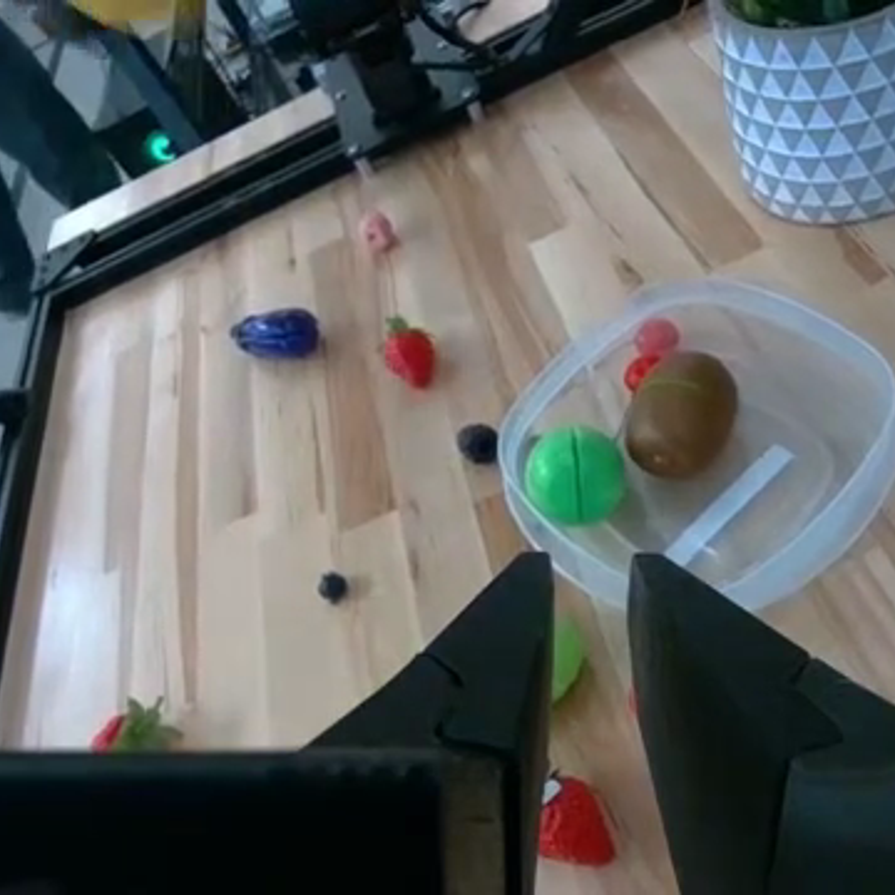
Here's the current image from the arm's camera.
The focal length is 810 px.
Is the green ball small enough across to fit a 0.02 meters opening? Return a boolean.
false
